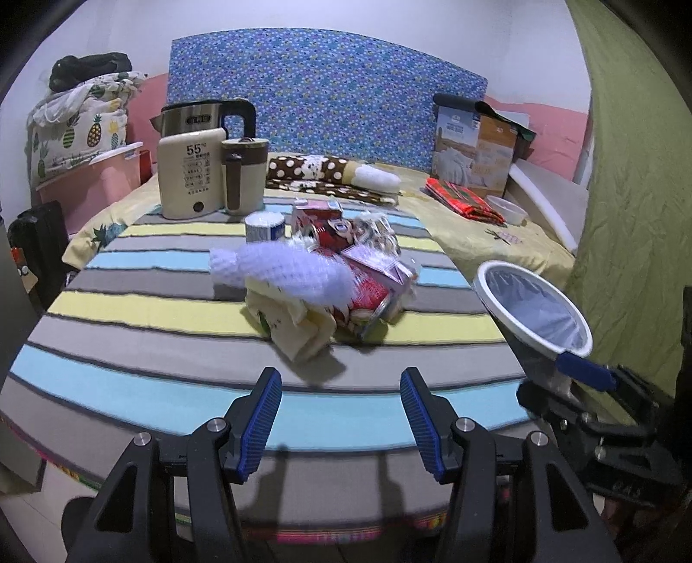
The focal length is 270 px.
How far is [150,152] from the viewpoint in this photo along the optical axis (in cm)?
100.2

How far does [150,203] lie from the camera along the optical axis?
58.7 centimetres

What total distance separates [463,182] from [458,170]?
0.076 m

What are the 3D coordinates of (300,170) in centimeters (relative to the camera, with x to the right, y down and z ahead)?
(-13.9, -43.6, 79.0)

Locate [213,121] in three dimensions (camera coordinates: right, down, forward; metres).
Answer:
(-0.228, -0.318, 0.345)

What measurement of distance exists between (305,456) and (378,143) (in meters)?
1.604

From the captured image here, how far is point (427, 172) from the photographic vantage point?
4.893 feet

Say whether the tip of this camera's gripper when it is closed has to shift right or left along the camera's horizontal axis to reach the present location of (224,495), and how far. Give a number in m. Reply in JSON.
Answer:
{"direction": "left", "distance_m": 0.029}

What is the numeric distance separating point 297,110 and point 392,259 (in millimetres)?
1389

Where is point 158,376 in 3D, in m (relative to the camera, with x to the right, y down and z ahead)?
(-0.147, 0.058, 0.169)

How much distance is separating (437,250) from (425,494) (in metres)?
0.381

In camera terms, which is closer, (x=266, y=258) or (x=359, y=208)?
(x=266, y=258)

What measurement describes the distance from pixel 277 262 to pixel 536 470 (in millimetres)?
179

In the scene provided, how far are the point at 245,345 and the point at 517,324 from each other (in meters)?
0.313

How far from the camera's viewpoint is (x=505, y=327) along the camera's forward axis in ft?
0.988

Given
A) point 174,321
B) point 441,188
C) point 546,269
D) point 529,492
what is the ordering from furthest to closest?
point 441,188
point 546,269
point 174,321
point 529,492

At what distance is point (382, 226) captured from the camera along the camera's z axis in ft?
1.018

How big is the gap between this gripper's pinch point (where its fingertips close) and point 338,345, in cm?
10.1

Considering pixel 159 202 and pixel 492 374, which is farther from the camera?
pixel 159 202

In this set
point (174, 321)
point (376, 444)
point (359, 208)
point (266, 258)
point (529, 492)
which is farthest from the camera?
point (359, 208)

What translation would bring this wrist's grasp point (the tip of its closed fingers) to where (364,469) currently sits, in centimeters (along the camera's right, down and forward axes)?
(1.4, 7.1, 1.6)

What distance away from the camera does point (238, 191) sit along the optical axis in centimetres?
37.1

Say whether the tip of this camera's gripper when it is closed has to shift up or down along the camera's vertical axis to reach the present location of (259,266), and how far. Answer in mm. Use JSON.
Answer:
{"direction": "up", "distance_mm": 61}

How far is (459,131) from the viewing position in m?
1.083

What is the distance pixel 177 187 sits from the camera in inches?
14.29

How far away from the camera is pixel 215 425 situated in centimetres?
7.2

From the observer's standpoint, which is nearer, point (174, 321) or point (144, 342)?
point (144, 342)
